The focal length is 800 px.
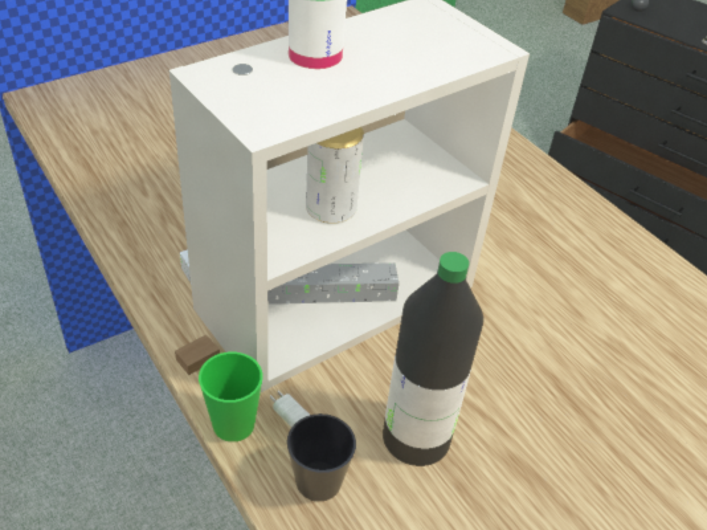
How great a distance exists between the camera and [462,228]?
118.4 cm

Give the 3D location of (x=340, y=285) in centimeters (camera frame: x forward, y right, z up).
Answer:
(115.7, -1.8, -3.0)

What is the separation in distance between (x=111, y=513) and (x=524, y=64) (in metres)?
1.346

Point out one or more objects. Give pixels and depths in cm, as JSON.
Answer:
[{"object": "block", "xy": [196, 354], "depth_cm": 108.7}, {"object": "cup", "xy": [232, 384], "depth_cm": 102.2}, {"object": "can", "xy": [334, 176], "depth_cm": 96.4}, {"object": "charger", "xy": [289, 408], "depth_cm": 103.4}]

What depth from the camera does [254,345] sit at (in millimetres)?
1008

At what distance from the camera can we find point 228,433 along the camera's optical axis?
3.269 feet

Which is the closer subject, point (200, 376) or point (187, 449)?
point (200, 376)

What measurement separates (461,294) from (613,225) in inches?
25.09

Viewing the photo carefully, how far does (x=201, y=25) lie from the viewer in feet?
5.625

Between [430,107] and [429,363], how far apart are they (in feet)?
1.388

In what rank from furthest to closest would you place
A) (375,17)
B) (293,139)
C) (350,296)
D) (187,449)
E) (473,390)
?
1. (187,449)
2. (350,296)
3. (473,390)
4. (375,17)
5. (293,139)

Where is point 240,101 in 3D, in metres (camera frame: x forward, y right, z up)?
(0.867, -0.122, 0.176)

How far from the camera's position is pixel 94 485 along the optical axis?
1814 millimetres

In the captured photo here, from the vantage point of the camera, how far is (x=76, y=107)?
1533mm

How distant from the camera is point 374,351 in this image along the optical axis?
1140 millimetres

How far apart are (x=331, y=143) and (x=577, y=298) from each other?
51.7cm

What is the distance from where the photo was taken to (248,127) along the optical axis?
832 mm

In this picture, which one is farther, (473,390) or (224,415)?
(473,390)
